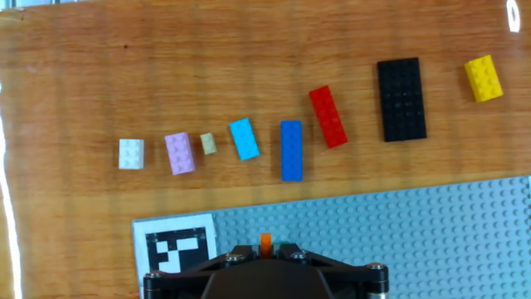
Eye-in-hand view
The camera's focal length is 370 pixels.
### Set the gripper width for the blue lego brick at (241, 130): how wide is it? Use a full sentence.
A grasp on the blue lego brick at (241, 130) requires a jaw opening of about 16 mm.

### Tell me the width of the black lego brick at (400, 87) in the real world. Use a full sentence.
Width-wise, the black lego brick at (400, 87) comes in at 32 mm.

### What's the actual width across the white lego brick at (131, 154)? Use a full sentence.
The real-world width of the white lego brick at (131, 154) is close to 19 mm.

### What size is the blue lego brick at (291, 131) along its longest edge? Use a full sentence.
Based on the photo, the length of the blue lego brick at (291, 131) is estimated at 48 mm.

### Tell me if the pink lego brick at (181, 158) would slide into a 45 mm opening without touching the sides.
Yes

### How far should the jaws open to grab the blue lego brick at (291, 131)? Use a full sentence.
The width of the blue lego brick at (291, 131) is 17 mm.

